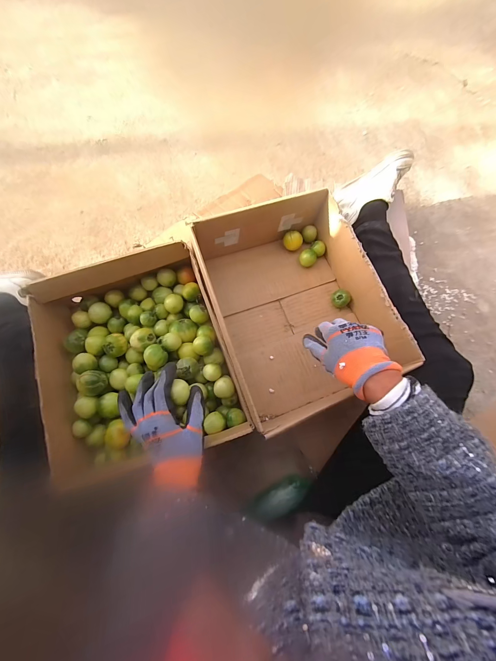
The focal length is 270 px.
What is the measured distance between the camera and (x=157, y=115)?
872 millimetres

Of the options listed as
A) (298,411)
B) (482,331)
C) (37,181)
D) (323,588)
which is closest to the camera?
(323,588)

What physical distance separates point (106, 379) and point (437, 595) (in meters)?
0.451

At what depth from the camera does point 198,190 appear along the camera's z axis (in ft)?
2.497

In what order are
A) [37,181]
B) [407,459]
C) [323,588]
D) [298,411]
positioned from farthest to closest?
[37,181] > [298,411] > [407,459] > [323,588]

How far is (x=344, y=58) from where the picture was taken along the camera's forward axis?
99.7 centimetres

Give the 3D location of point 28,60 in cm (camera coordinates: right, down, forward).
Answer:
(-74.8, -91.7, 92.1)

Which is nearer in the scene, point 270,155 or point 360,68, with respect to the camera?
point 270,155

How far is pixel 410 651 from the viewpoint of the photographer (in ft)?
0.445

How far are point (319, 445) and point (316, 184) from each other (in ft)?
1.979

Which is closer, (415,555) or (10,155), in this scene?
(415,555)

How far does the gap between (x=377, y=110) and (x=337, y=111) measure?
0.134 m

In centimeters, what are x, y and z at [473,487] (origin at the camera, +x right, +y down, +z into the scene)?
(21.9, 15.2, 26.2)

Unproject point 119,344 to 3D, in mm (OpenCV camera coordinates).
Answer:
(-215, 24, 455)

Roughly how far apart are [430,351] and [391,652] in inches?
15.90

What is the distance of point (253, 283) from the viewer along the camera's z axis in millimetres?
554

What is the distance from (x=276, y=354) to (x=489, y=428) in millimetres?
487

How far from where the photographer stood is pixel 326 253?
568 millimetres

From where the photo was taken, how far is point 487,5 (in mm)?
1054

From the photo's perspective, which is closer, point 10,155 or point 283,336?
point 283,336

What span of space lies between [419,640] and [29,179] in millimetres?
1116

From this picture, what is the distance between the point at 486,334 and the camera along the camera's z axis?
0.635m

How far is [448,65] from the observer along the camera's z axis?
949 mm
